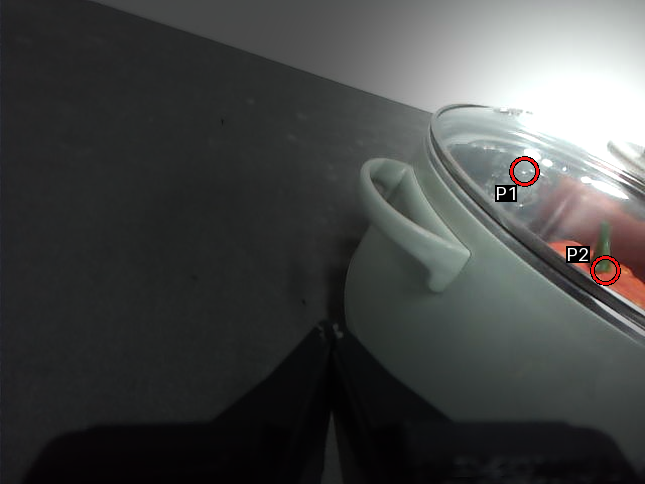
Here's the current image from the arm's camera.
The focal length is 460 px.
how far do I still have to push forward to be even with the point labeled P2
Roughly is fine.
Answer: 12cm
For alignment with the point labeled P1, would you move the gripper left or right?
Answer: Right
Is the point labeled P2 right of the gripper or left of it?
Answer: Right
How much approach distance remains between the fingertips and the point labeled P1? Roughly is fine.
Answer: 21cm
